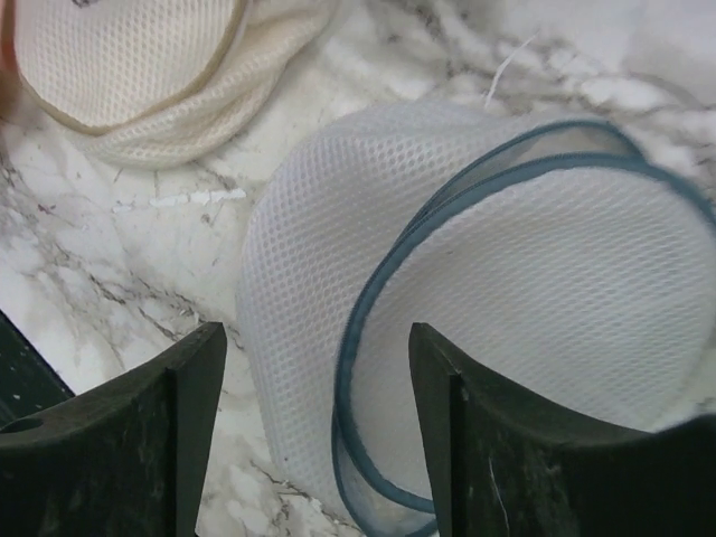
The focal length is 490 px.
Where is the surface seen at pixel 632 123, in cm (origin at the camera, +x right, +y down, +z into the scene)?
(12.6, -6.7, 22.8)

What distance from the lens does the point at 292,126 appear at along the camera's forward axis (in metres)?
0.264

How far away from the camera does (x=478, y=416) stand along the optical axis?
0.082 metres

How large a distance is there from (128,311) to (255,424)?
10.5cm

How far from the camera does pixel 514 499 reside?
0.066m

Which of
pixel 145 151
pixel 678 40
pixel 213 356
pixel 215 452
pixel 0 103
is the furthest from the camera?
pixel 0 103

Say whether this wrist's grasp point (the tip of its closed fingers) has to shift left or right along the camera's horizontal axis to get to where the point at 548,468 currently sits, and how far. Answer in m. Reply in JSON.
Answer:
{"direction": "right", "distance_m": 0.035}

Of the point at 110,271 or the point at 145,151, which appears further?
the point at 110,271

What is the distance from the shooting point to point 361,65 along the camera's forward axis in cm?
25.4

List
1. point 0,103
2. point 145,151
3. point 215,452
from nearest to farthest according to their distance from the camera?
point 145,151
point 215,452
point 0,103

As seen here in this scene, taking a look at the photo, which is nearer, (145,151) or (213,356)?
(213,356)

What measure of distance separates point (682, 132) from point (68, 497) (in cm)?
26.2

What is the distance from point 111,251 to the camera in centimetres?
29.2

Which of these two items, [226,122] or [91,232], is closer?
[226,122]

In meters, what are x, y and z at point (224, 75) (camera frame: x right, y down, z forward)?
(-0.069, -0.099, 0.246)

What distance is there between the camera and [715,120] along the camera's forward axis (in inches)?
8.69

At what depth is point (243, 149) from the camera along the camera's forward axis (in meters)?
0.270

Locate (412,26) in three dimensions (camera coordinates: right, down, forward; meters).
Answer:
(0.027, -0.123, 0.248)

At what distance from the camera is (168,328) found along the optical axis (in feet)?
0.933

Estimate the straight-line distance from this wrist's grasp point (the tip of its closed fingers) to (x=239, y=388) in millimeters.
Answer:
147

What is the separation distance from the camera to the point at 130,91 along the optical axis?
25.6 centimetres

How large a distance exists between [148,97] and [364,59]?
0.117 m

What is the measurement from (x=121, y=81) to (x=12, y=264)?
0.151 meters

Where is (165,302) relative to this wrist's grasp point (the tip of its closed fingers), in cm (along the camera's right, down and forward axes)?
(-10.2, 0.1, 13.6)

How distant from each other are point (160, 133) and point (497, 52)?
0.175 m

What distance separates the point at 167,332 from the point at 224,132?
0.122 m

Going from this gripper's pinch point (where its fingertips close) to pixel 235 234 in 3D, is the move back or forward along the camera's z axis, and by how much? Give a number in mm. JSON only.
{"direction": "forward", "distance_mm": 124}
